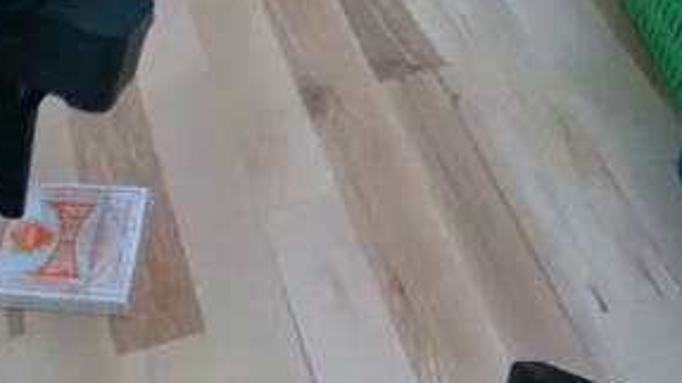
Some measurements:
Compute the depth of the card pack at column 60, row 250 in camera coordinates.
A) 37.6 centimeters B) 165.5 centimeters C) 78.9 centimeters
A
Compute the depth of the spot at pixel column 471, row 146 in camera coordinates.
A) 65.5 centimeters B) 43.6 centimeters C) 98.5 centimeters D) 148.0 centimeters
B
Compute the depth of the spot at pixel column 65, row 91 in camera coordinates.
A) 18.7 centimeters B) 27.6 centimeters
B
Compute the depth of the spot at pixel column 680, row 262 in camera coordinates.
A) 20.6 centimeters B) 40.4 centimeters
B
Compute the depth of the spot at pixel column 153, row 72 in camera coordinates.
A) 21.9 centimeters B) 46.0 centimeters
B
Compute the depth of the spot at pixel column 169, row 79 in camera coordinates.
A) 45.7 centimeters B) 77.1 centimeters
A
